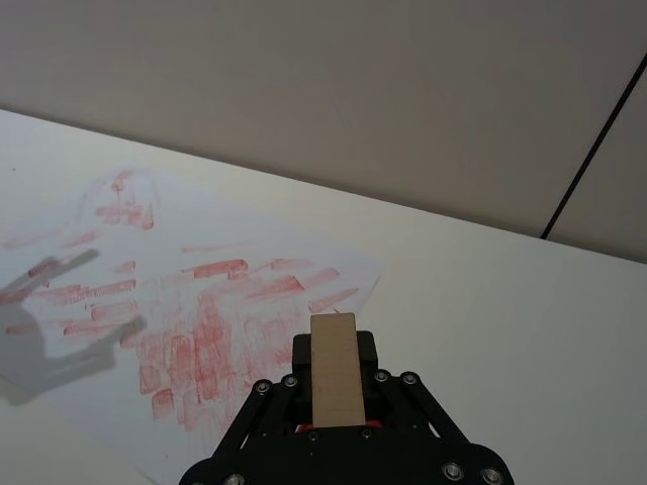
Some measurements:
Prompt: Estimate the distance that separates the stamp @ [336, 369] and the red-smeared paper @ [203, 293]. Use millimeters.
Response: 188

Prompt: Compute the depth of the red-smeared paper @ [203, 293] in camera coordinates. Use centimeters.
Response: 30.5

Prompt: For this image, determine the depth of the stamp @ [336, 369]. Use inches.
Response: 5.6

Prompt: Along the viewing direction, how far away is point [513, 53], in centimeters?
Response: 29.5

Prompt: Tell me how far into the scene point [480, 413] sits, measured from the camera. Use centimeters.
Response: 24.9

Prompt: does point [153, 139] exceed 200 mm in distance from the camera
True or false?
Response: True

